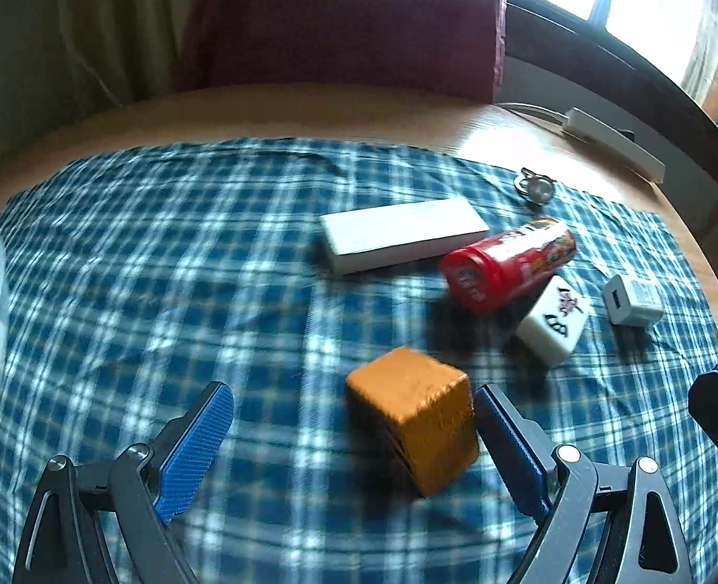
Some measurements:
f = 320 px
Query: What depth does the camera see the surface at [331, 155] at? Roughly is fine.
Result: 22 centimetres.
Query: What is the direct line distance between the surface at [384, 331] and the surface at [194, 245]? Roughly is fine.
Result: 11 centimetres.
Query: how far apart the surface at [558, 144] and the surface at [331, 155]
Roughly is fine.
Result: 30 centimetres.
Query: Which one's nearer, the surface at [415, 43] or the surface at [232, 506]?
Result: The surface at [232, 506].
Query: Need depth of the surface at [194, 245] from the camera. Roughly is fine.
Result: 16 centimetres.
